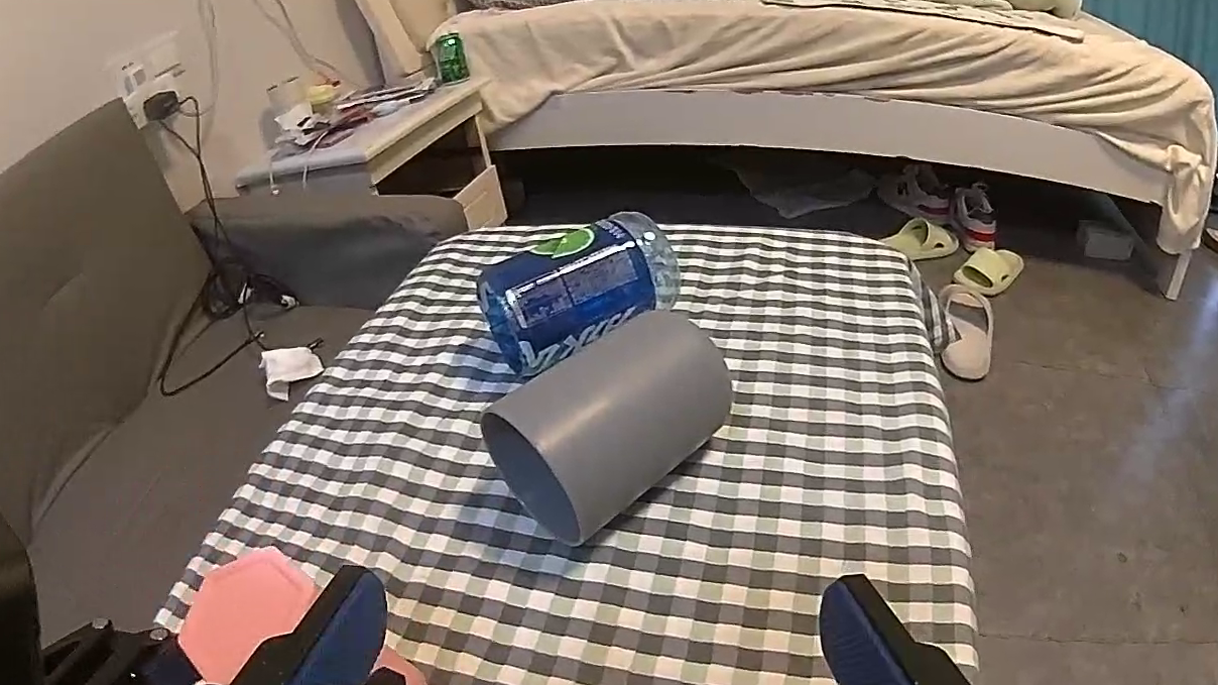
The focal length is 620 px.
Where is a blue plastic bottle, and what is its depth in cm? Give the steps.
Location: (558, 295)
Edges: (492, 331), (668, 241)
Size in pixels = √((668 − 492)² + (331 − 241)²) = 198 px
Actual size ≈ 11.7 cm
Depth = focal length × actual size ÷ size in pixels = 620 × 11.7 ÷ 198 = 36.6 cm
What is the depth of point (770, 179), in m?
1.68
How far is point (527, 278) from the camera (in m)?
0.34
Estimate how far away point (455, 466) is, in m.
0.33
